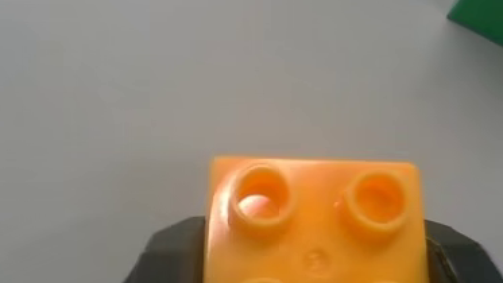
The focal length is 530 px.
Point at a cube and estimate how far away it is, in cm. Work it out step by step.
Pixel: (317, 270)
Endpoints: (204, 267), (428, 273)
Apparent size = √((428 − 204)² + (273 − 267)²) = 224 px
Real size ≈ 3.3 cm
Depth = focal length × real size / apparent size = 530 × 3.3 / 224 = 7.8 cm
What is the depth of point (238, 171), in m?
0.083
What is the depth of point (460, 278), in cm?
7.2
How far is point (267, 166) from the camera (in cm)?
8.2
